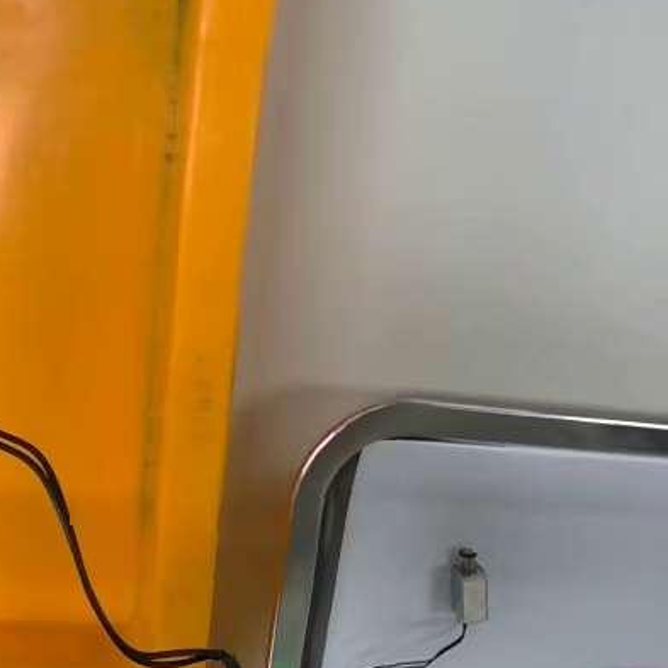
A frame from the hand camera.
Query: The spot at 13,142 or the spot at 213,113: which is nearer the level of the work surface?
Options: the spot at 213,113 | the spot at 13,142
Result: the spot at 13,142
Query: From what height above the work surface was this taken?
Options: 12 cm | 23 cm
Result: 23 cm
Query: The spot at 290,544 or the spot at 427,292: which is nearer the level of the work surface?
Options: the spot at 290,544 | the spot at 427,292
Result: the spot at 427,292
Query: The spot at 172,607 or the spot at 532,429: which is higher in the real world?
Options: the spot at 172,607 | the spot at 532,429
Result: the spot at 172,607
